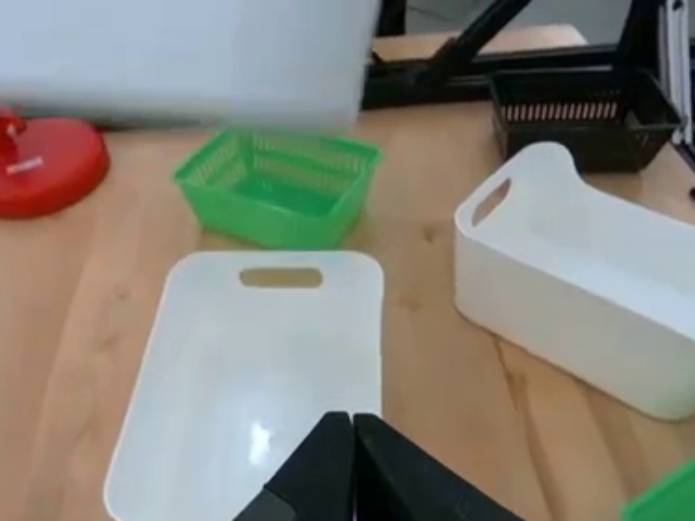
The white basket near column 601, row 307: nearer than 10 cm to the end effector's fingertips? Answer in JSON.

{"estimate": false}

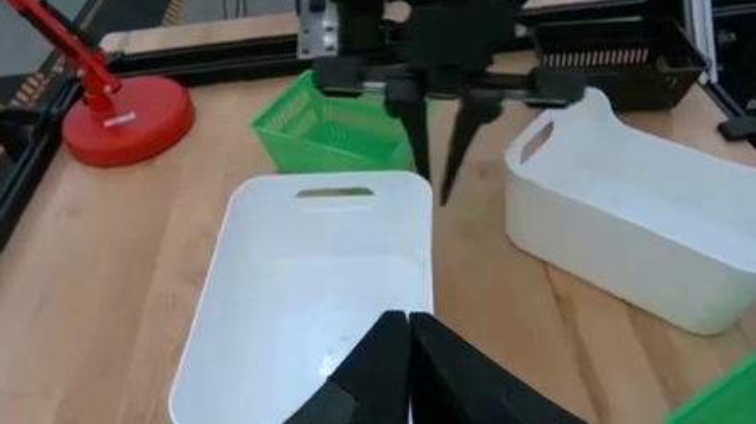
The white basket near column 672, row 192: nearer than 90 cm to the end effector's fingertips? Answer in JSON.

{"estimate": true}

